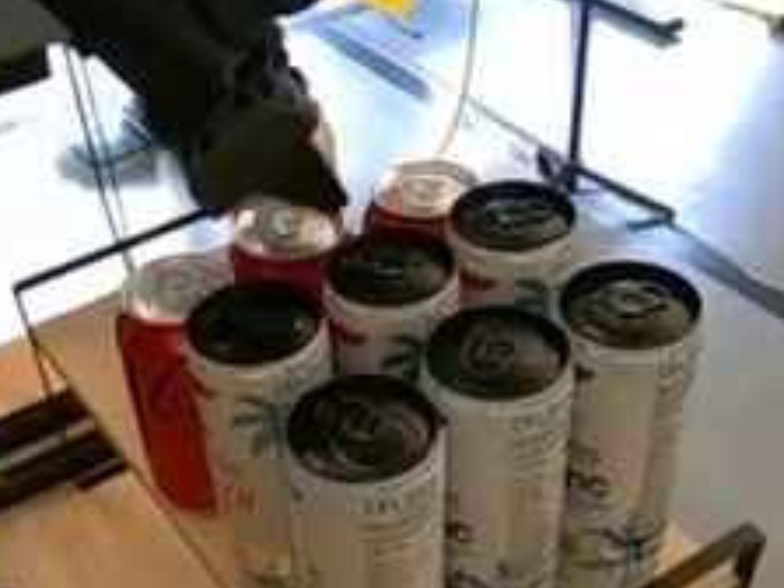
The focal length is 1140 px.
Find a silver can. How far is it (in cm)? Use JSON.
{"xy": [386, 285], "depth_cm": 46.2}
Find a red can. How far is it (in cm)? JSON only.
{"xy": [162, 390], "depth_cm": 54.3}
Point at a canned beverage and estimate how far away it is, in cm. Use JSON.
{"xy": [257, 323], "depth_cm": 45.1}
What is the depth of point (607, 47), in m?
3.19
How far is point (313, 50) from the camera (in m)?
3.27
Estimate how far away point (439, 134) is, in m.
2.85
